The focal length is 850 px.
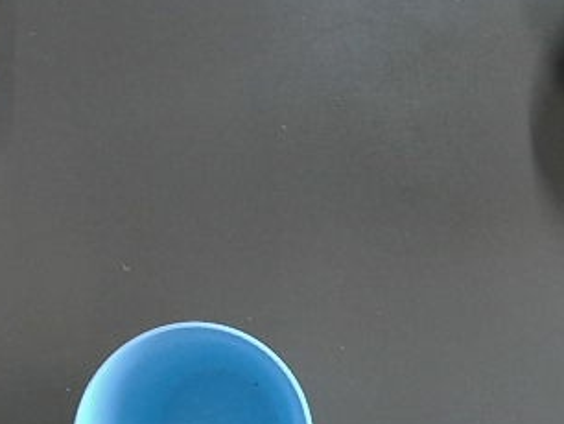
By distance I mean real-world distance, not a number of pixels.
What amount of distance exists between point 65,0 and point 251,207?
130mm

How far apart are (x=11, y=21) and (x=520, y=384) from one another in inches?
10.80

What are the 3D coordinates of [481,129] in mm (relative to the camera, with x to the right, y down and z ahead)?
(86, -35, 372)

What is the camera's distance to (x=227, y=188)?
1.214ft

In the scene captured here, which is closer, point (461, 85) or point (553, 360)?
point (553, 360)

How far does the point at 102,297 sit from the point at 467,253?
156 millimetres

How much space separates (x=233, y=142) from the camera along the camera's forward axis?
0.374 m

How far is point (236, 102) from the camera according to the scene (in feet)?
1.239

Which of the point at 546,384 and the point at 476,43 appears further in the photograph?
the point at 476,43

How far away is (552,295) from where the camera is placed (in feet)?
1.173

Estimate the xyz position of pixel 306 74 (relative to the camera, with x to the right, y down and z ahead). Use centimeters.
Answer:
(1.1, -6.1, 37.9)

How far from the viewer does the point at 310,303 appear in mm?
360

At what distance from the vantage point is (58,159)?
14.74 inches

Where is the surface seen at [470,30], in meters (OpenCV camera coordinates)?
(0.083, -0.080, 0.381)

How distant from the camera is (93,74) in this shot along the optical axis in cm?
38.2

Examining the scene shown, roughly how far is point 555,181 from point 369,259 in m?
0.086

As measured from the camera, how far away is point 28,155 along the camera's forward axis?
1.231 ft

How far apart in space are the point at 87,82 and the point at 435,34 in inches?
6.17

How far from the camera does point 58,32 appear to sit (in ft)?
1.267

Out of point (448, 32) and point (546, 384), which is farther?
point (448, 32)

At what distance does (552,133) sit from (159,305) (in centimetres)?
18.3
